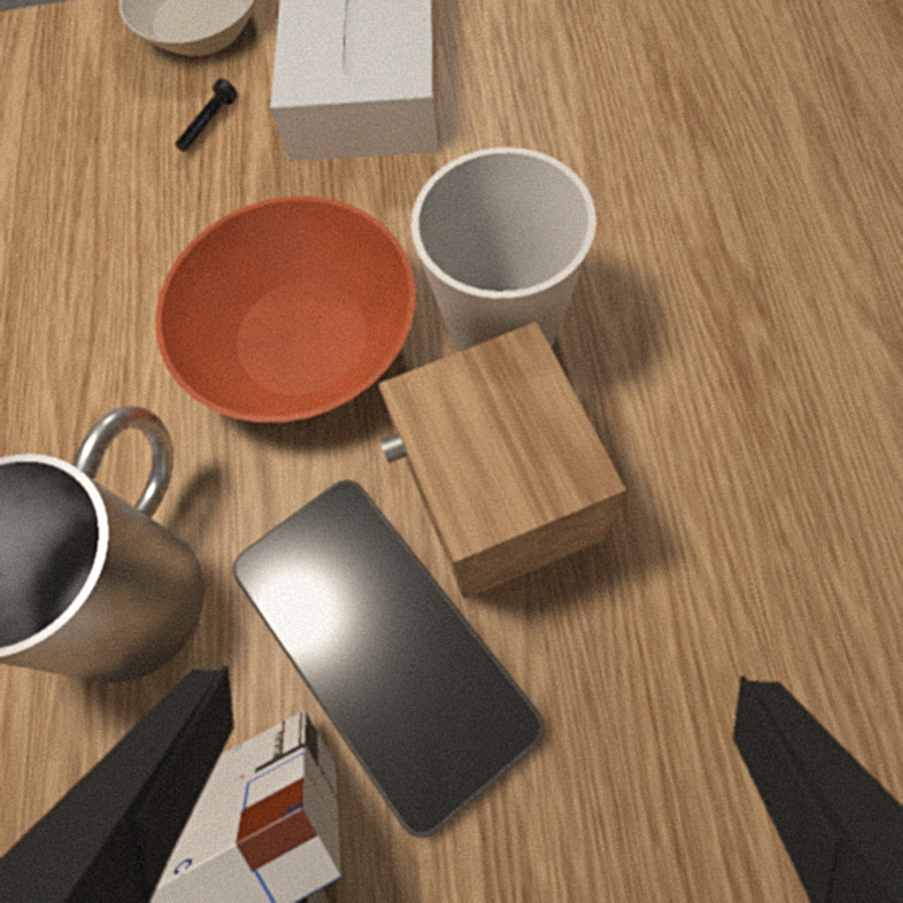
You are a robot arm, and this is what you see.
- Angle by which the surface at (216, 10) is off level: 0°
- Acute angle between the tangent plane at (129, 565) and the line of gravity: 0°
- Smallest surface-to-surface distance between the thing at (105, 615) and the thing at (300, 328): 0.020 metres
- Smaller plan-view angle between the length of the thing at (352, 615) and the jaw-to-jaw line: 51°
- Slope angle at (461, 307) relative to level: 83°
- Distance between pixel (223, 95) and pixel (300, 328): 0.176 metres
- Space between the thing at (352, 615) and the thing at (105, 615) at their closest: 0.016 metres
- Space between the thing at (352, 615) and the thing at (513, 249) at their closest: 0.085 metres
